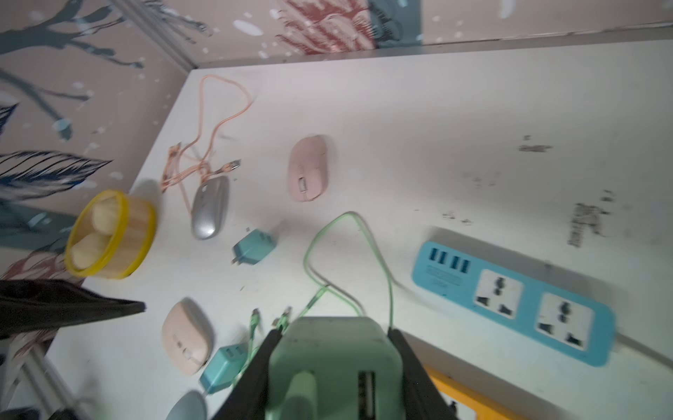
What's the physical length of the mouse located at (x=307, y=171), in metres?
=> 0.099 m
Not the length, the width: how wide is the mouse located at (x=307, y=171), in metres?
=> 0.059 m
